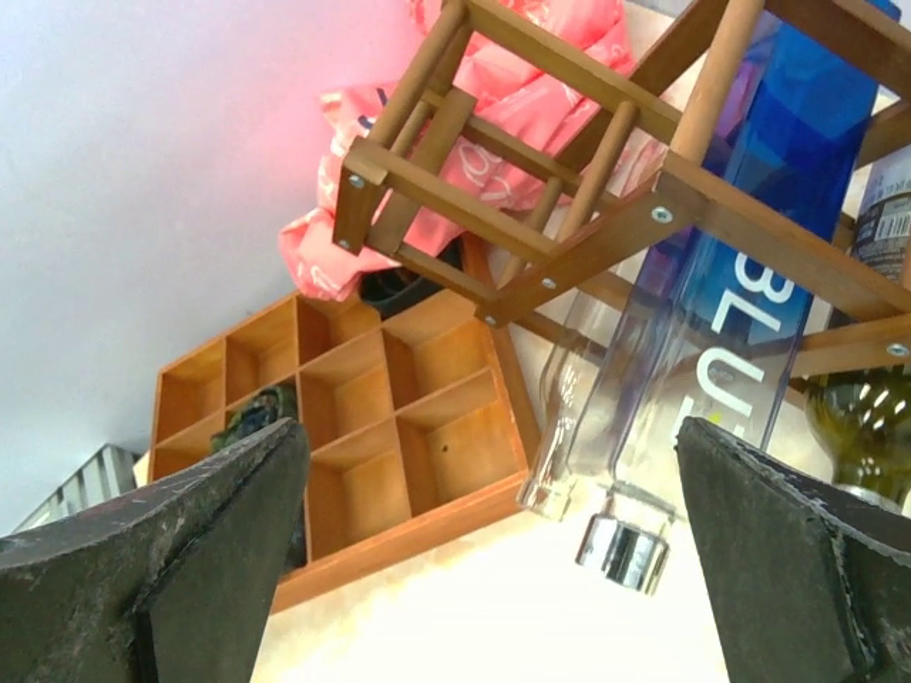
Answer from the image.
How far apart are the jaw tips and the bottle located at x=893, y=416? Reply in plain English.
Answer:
My estimate: 0.208 m.
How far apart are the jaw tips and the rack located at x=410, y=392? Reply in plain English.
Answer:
My estimate: 0.342 m.
